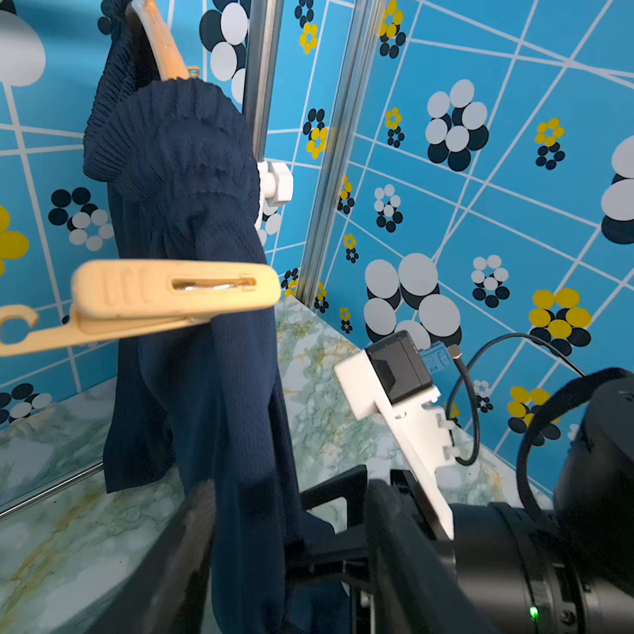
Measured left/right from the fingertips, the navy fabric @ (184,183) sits 0.053m to the left.
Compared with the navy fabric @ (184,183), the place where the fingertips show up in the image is lower.
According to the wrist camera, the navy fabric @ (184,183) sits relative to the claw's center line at 0.054m up.
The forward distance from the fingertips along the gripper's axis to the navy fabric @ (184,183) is 0.134m.
